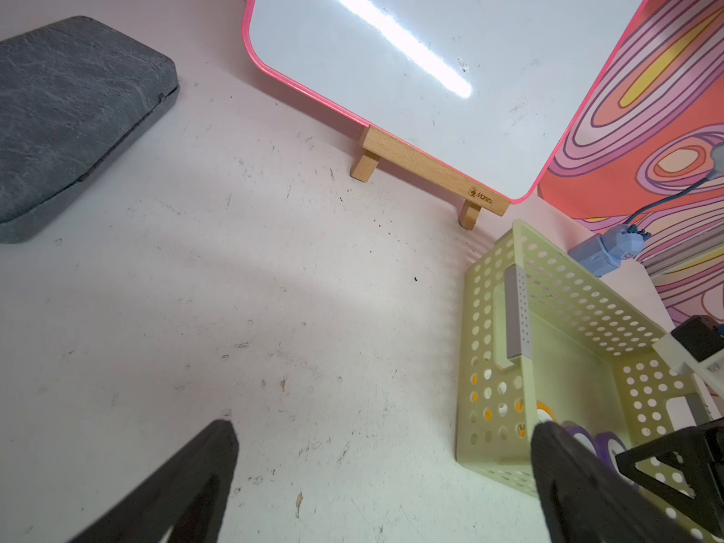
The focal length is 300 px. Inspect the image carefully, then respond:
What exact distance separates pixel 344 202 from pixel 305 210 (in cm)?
4.6

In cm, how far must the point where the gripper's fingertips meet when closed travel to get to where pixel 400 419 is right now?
14.6

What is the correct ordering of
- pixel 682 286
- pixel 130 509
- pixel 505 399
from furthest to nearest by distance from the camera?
1. pixel 682 286
2. pixel 505 399
3. pixel 130 509

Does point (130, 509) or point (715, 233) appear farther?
point (715, 233)

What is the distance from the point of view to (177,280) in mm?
204

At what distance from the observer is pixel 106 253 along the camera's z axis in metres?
0.19

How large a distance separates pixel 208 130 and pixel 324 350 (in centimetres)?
20.0

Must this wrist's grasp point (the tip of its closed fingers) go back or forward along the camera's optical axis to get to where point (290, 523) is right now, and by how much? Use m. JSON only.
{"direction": "forward", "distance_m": 0.077}

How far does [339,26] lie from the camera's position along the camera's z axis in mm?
256

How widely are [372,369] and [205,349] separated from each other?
0.12 metres

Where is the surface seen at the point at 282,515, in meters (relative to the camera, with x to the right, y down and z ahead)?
(-0.043, 0.126, 0.173)

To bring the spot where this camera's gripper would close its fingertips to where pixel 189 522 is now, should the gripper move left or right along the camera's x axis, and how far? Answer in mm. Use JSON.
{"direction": "left", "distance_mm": 53}

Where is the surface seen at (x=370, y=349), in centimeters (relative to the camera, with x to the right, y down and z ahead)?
(0.8, 5.9, 24.4)

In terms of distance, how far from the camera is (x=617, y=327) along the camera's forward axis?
35.4 centimetres

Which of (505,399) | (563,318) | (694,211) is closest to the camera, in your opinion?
(505,399)

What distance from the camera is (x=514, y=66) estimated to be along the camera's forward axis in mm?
299

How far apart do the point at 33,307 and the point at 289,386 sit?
0.445ft

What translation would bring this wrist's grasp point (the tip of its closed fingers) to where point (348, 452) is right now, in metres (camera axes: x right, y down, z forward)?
(-0.016, 0.062, 0.107)

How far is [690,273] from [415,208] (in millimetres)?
814

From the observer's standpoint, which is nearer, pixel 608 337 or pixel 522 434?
pixel 522 434

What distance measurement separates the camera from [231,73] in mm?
313

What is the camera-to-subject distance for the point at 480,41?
0.926 ft

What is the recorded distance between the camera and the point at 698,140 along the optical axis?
50.0cm

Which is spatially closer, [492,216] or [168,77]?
[168,77]

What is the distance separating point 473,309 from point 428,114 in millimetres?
190

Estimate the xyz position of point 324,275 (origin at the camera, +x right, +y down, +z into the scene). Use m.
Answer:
(-0.030, 0.003, 0.256)

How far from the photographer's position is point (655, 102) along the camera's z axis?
46.3cm
